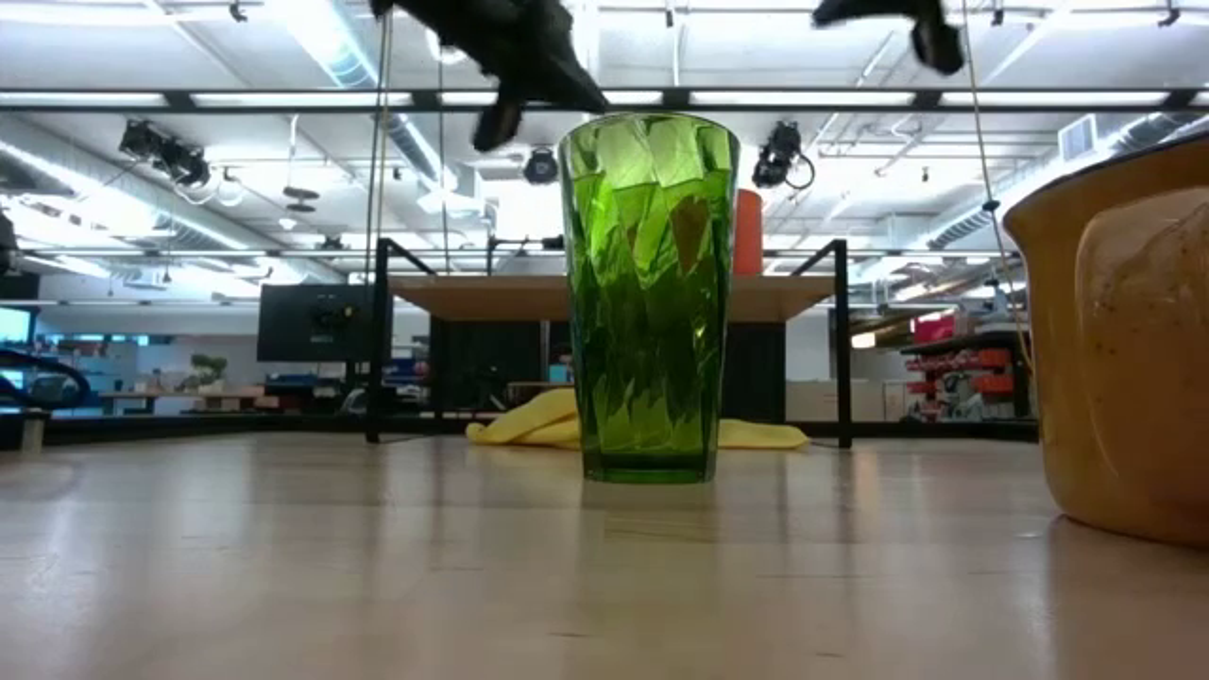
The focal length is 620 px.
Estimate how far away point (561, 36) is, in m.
0.507
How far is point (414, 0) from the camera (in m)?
0.501
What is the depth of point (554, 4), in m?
0.548
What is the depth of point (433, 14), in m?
0.502
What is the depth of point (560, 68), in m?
0.488
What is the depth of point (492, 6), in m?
0.489
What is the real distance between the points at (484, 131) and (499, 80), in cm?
4.5
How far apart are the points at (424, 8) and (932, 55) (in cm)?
42.7
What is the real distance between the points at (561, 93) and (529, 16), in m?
0.062
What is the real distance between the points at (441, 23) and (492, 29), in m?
0.050
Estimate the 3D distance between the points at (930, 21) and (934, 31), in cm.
0.9
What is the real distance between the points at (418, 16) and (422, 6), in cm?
1.3
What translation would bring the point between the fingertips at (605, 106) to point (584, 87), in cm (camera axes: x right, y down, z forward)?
-1.7, -1.0, -1.4
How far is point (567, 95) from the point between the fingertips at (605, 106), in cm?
3.2
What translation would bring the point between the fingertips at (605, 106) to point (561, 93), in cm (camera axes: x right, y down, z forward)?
-3.5, -0.7, -0.9
